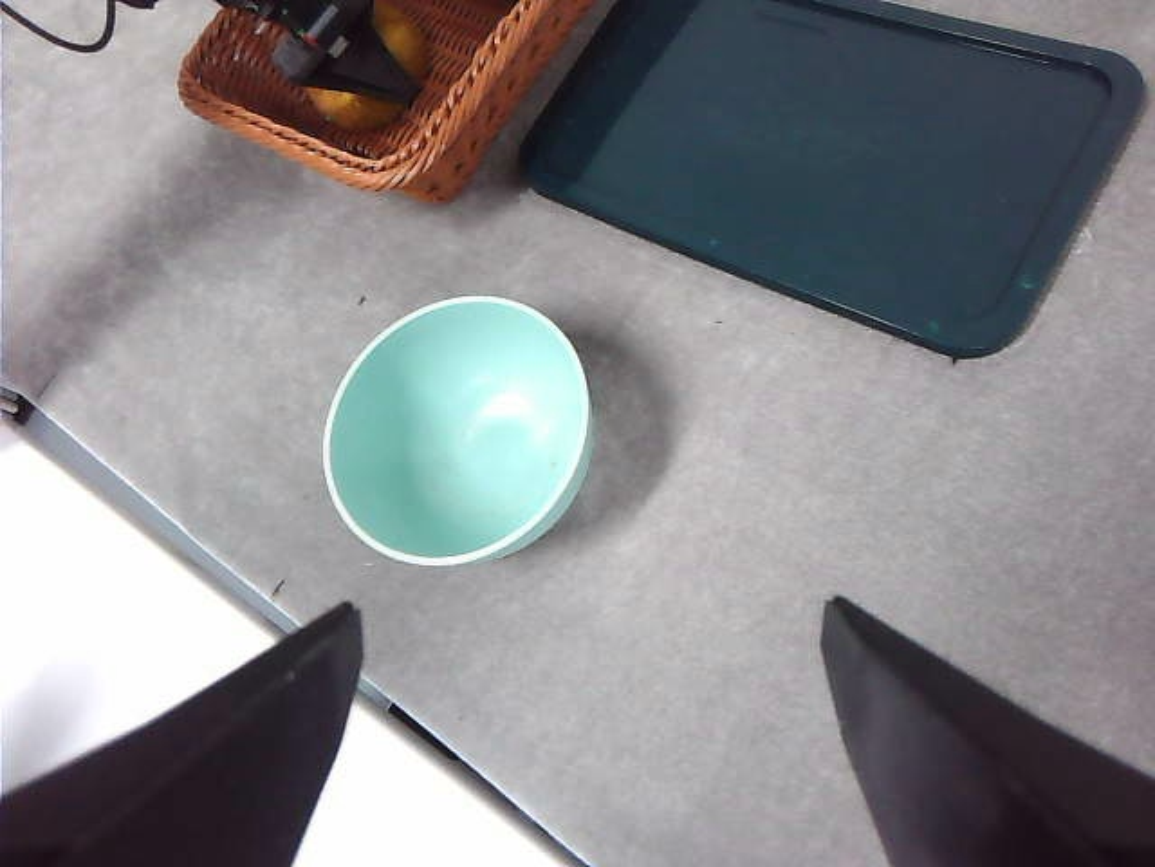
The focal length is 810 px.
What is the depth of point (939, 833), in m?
0.090
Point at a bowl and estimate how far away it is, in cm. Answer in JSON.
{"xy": [461, 428], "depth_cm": 39.3}
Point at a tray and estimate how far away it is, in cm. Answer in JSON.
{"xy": [847, 156], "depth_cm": 39.1}
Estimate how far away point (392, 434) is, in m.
0.374
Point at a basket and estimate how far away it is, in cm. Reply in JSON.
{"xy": [473, 127], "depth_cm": 41.9}
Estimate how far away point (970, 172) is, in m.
0.371
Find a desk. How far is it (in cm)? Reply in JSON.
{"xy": [758, 540], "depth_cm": 34.3}
